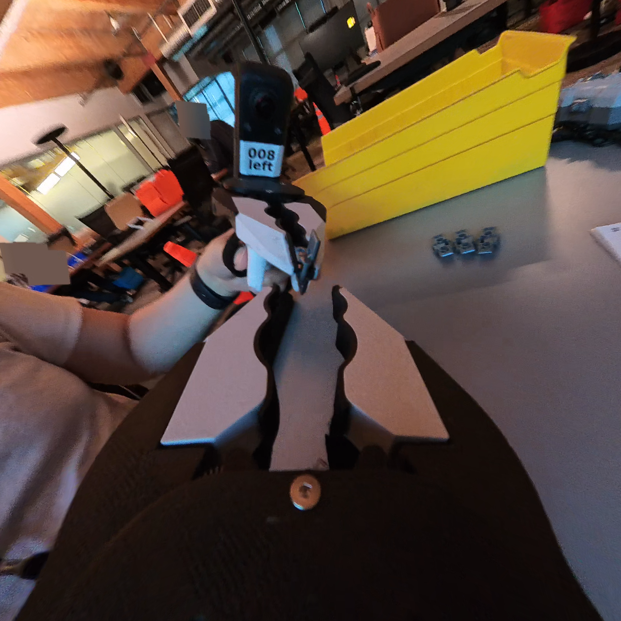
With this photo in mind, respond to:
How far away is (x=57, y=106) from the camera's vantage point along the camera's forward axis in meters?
4.317

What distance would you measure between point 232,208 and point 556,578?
20.3 centimetres

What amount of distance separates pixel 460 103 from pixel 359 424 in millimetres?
321

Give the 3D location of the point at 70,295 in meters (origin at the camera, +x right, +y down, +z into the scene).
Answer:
(-2.949, -0.181, 3.208)

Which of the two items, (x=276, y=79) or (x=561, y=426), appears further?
(x=276, y=79)

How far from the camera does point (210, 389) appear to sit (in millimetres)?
76

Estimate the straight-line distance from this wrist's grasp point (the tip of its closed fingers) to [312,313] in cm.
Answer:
14.9

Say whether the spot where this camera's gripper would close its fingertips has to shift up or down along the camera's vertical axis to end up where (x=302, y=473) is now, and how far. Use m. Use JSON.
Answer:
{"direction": "down", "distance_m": 0.046}

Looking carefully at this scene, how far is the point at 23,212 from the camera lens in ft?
10.996

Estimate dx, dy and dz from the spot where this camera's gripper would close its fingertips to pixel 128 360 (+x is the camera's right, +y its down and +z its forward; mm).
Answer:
(-259, 85, 220)

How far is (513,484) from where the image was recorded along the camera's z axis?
0.055 meters

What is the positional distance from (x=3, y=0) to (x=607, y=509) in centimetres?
464.7

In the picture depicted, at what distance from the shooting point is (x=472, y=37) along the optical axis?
111.9 cm

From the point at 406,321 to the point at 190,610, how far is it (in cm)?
21.8

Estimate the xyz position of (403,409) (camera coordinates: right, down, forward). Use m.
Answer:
(0.025, 0.027, 0.070)

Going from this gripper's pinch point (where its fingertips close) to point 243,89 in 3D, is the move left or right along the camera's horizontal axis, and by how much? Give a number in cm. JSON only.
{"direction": "left", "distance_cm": 4.9}

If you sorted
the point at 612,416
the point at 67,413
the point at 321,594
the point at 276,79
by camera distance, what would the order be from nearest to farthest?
the point at 321,594 → the point at 612,416 → the point at 276,79 → the point at 67,413

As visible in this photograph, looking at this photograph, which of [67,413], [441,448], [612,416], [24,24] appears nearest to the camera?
[441,448]

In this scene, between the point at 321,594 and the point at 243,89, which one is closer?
the point at 321,594

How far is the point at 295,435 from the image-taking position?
0.203 m

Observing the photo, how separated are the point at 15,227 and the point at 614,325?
237.35 inches

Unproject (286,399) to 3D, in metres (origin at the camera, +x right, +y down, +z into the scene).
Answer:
(-0.022, 0.079, 0.232)

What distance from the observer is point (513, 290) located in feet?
0.652

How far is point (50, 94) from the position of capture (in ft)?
13.621

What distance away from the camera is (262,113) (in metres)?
0.211

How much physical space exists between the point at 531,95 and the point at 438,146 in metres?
0.080

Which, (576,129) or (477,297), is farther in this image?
(576,129)
